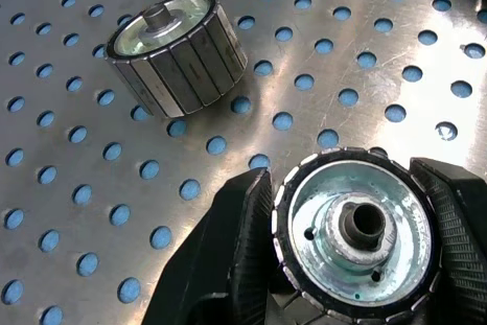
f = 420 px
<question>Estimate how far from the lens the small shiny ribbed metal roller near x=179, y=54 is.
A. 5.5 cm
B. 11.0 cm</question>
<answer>B</answer>
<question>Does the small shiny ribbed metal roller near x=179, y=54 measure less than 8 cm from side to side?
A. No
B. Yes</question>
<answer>B</answer>
